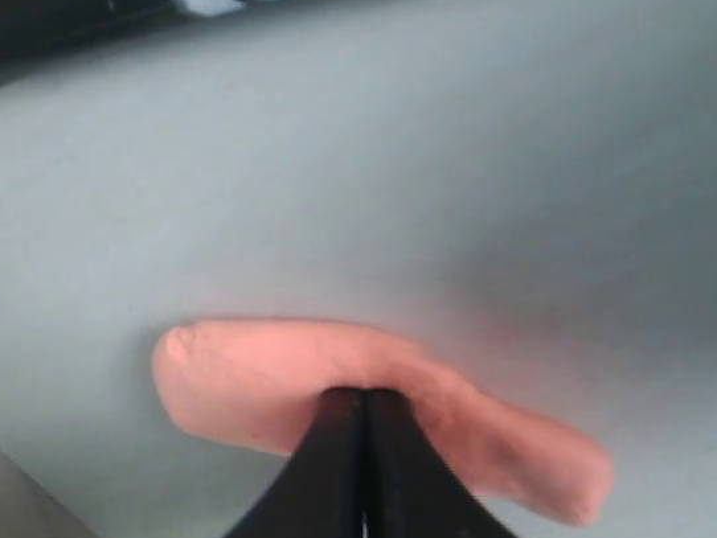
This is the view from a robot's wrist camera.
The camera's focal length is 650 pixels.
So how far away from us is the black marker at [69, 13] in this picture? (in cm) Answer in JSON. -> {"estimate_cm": 8.0}
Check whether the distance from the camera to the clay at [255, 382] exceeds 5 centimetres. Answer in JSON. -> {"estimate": true}
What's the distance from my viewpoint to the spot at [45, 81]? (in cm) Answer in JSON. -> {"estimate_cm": 8.9}
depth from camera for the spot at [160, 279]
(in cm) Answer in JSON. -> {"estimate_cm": 10.2}
